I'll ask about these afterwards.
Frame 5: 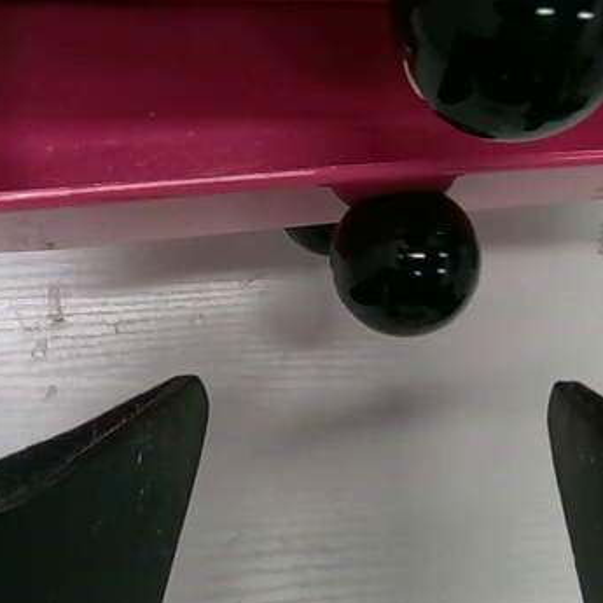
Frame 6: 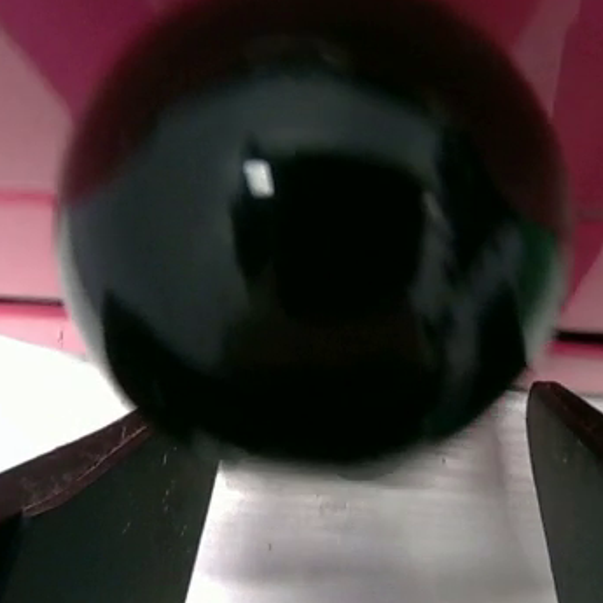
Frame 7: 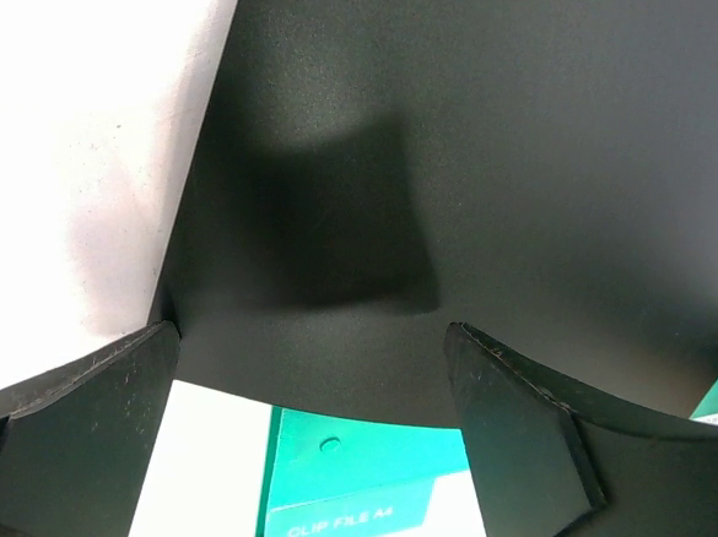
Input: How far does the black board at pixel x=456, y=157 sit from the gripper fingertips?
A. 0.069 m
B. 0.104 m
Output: A
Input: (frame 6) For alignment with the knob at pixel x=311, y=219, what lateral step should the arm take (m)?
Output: left 0.004 m
